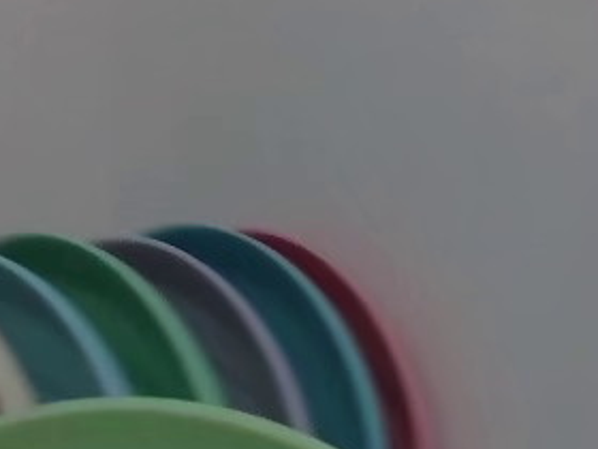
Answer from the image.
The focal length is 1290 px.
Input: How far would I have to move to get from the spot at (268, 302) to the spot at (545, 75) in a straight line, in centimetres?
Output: ~13.0 centimetres
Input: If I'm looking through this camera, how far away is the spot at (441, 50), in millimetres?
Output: Approximately 489 millimetres.
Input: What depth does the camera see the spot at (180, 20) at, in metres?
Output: About 0.556 metres.
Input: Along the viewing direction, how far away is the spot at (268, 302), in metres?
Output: Maybe 0.482 metres.
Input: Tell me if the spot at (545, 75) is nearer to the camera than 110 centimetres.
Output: yes
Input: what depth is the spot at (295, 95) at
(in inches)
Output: Approximately 20.6 inches.
